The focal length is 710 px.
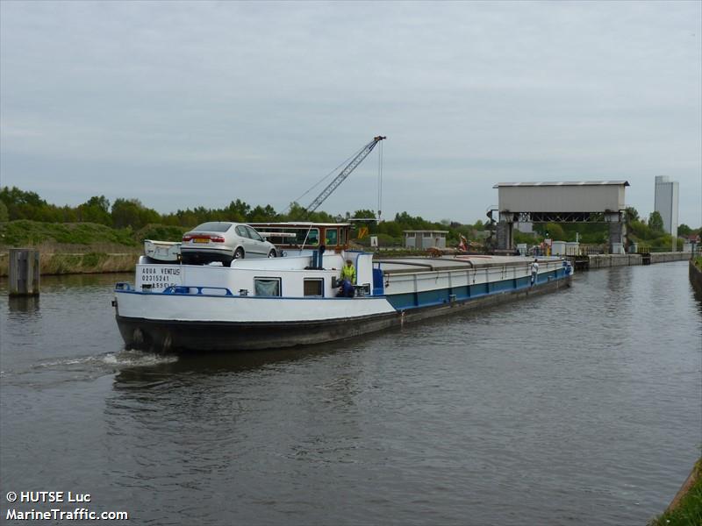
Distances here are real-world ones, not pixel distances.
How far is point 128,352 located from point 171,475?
903 centimetres

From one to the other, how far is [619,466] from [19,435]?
34.3 ft

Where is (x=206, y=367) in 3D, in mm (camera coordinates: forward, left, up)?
(18391, 3751, -2725)

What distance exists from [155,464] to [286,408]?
376 cm

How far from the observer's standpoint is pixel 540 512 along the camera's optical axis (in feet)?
32.8

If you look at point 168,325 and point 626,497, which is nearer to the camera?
point 626,497

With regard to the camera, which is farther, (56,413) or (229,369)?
(229,369)

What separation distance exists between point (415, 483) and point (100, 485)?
4.77 meters

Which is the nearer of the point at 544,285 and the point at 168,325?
the point at 168,325

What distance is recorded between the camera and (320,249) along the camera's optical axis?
24016 mm

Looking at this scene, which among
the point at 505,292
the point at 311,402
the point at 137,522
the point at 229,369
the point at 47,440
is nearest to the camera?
the point at 137,522

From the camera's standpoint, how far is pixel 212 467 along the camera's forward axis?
11.5m

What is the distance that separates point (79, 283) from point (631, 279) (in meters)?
44.9

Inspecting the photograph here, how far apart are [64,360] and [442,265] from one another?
19.8 meters

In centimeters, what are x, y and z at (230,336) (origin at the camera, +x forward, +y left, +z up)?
(1961, 334, -203)

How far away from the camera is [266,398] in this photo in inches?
613

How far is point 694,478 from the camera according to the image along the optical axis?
8.79 m

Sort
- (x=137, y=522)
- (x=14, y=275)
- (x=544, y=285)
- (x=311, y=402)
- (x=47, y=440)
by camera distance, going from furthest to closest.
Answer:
1. (x=544, y=285)
2. (x=14, y=275)
3. (x=311, y=402)
4. (x=47, y=440)
5. (x=137, y=522)

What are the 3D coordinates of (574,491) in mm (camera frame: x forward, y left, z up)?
(10711, -3380, -3460)

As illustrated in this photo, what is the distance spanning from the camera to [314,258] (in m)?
24.0

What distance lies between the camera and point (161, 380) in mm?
16984

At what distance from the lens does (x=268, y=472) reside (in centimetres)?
1132

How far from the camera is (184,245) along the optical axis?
68.6 feet
